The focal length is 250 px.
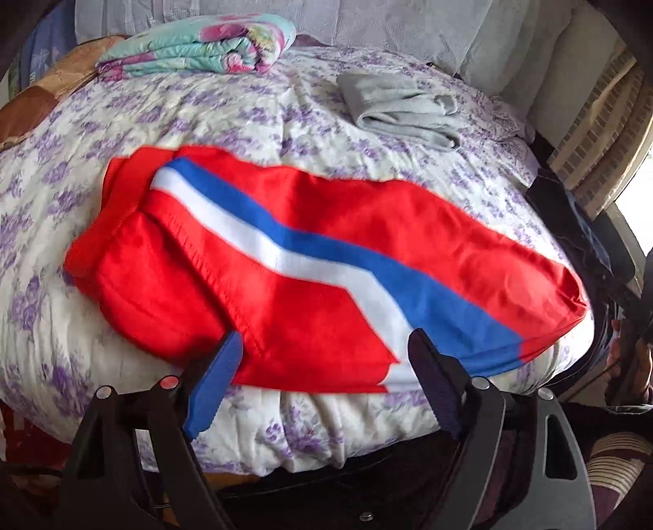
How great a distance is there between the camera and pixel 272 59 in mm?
368

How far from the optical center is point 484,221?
30.0 cm

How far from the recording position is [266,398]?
0.126 meters

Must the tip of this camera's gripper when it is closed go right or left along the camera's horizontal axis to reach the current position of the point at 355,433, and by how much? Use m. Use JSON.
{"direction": "right", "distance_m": 0.021}

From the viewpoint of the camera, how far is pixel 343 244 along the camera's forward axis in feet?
0.599

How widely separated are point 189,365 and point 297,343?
6.7 centimetres

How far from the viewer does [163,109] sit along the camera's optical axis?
245 mm

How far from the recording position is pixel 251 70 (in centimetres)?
36.9

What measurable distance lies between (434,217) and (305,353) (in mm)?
174

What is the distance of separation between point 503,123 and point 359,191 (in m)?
0.942

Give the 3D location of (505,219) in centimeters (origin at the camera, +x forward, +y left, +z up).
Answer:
(33.5, -30.2, 8.0)

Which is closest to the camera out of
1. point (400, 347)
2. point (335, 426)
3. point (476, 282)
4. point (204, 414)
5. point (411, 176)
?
point (204, 414)

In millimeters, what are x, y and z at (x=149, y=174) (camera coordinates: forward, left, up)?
(122, 110, 59)

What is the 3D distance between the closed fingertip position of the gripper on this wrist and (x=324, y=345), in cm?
1.2

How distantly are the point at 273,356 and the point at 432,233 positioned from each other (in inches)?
6.78

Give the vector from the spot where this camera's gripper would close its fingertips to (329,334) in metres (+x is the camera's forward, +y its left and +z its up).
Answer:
(0.013, -0.003, -0.004)

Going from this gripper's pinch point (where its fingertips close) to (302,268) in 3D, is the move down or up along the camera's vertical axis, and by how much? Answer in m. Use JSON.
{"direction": "up", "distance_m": 0.035}

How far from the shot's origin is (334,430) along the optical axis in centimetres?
13.3

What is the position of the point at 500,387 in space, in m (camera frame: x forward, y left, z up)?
(0.172, -0.164, -0.111)

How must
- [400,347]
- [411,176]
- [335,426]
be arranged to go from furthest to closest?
[411,176], [400,347], [335,426]

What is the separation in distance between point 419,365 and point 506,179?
1.996ft

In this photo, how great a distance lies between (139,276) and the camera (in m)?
0.101

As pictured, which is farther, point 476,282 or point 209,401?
point 476,282

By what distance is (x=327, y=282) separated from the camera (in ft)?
0.538

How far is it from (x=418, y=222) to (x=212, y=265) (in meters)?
0.172

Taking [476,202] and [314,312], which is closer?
[314,312]

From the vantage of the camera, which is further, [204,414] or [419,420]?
[419,420]
